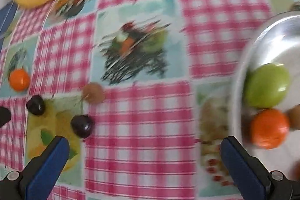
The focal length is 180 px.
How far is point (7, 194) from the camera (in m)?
0.048
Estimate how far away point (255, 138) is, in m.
0.133
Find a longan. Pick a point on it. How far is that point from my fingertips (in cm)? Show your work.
Where the fingertips would meet: at (144, 135), depth ≈ 12.9 cm
Longan: at (93, 92), depth ≈ 19.2 cm
Forward = object depth - fingertip depth = 19.2 - 12.9 = 6.3 cm
Right of the fingertips ≈ -5.6 cm
Down from the fingertips ≈ -3.0 cm
Straight-line distance = √(forward² + right² + down²) = √(6.3² + (-5.6)² + (-3.0)²) = 8.9 cm
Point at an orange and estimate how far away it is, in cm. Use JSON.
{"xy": [19, 80], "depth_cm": 23.9}
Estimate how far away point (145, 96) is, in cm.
19.6
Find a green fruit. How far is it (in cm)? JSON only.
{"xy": [267, 86], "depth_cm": 12.8}
